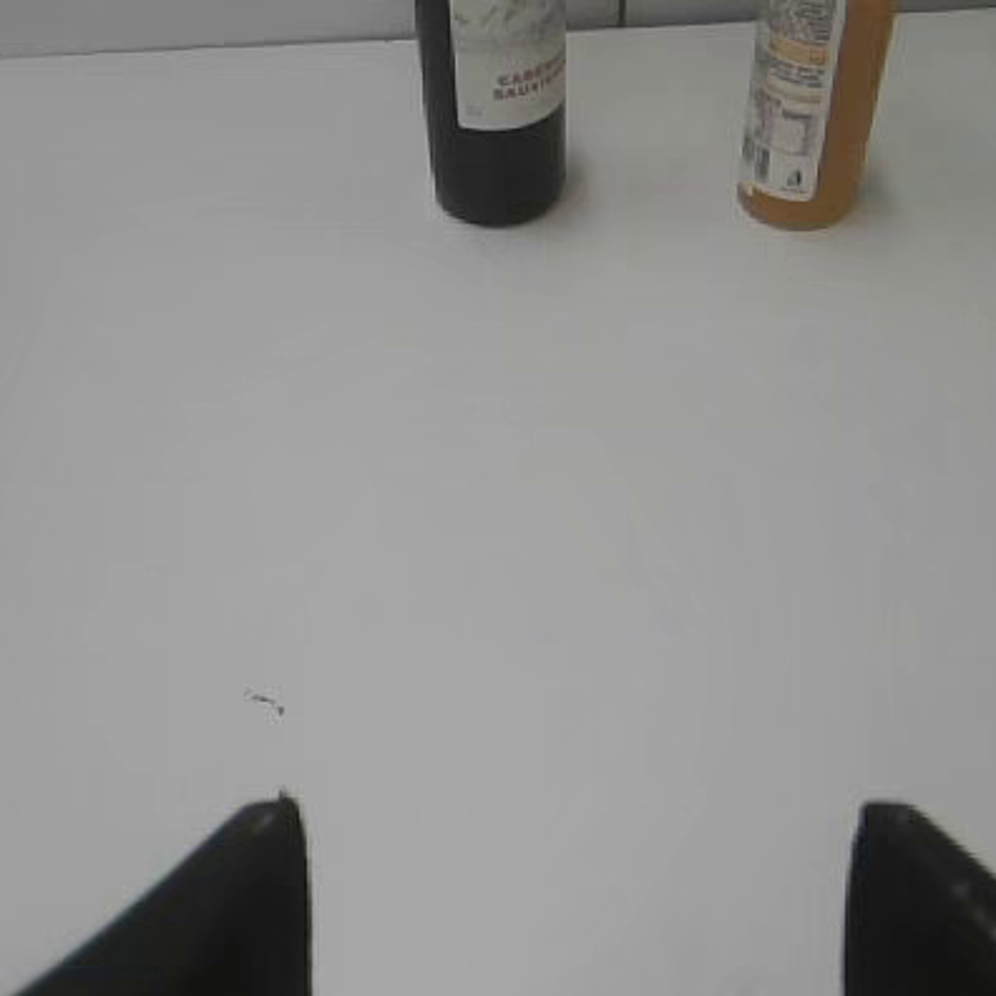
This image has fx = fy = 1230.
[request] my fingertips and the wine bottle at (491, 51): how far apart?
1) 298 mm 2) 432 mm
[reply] 2
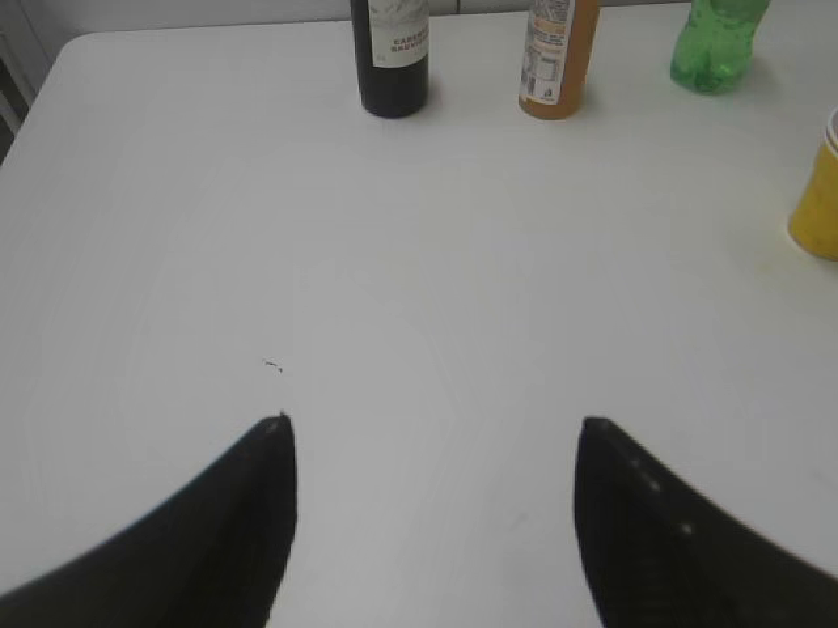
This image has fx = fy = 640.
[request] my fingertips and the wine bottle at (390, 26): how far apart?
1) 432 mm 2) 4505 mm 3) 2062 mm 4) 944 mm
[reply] 1
